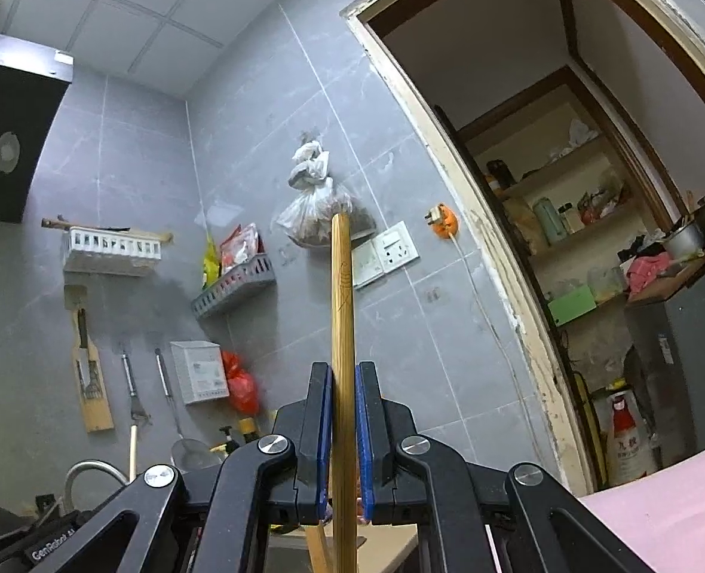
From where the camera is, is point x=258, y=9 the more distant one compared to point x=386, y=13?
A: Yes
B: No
A
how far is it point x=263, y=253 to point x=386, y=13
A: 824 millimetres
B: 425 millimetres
A
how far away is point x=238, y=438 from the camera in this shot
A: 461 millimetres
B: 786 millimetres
B
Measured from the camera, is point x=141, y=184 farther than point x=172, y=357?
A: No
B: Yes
B
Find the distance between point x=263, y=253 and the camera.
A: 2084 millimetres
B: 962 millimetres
B
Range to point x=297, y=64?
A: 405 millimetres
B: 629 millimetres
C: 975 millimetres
C
